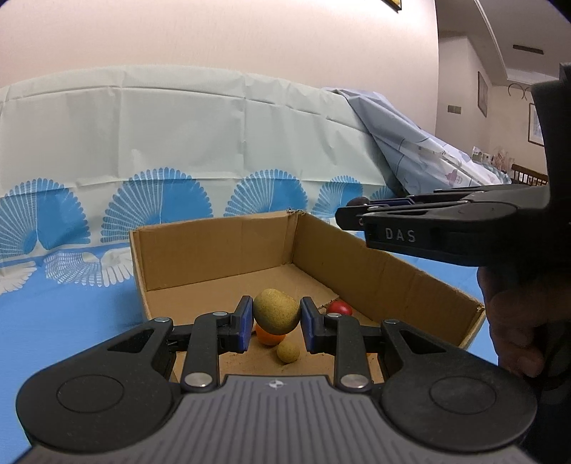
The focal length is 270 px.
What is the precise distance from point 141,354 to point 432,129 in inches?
86.63

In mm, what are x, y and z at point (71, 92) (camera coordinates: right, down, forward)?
(-454, -322, 381)

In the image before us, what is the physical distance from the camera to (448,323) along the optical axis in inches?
9.82

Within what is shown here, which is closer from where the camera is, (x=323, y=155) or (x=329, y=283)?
(x=329, y=283)

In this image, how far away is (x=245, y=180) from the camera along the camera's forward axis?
2.248ft

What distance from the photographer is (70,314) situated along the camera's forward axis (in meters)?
0.311

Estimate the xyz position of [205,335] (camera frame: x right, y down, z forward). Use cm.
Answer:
(-2.5, 3.3, 8.5)

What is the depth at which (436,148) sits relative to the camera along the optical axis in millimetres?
820

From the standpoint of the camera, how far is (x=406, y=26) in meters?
1.161

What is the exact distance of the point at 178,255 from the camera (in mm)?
373

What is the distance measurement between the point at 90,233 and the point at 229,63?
65.2 cm

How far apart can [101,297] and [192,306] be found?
0.177 metres

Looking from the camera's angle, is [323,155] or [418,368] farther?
[323,155]

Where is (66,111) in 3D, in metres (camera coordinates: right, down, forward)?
(-0.457, -0.275, 0.385)

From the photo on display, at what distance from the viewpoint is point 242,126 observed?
655mm

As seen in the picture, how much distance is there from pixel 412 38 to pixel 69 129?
192.4cm

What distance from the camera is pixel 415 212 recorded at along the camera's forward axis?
0.126m

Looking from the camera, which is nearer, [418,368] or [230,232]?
[418,368]

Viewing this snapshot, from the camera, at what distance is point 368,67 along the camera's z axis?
106.4 cm

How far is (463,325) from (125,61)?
3.014 ft

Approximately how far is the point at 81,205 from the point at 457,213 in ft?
2.003

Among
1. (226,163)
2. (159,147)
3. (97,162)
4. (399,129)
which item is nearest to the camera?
(97,162)

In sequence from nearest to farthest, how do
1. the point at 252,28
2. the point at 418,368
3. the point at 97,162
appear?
the point at 418,368 < the point at 97,162 < the point at 252,28
